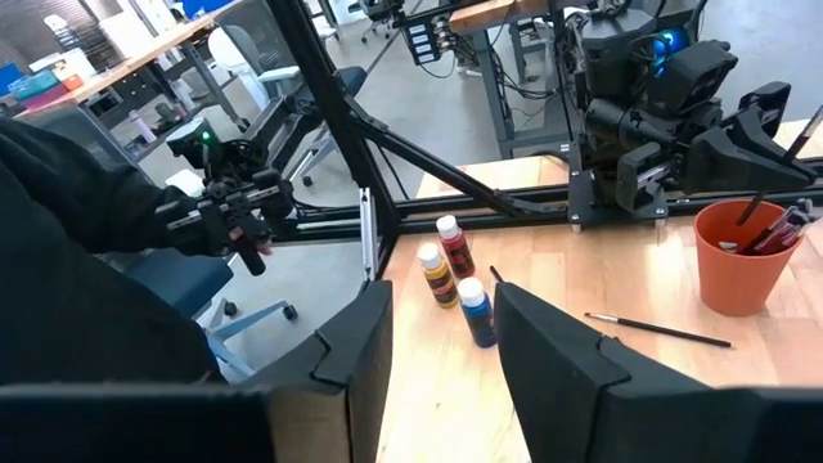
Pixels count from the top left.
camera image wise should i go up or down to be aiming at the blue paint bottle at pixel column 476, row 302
Down
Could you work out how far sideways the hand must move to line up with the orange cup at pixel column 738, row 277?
Right 30.6 cm
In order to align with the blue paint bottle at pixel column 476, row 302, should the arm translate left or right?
Right
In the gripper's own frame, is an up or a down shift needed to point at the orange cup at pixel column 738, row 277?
Down
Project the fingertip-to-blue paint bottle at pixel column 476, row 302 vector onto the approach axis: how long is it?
Approximately 31.5 cm
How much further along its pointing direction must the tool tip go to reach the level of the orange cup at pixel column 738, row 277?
Approximately 26.1 cm
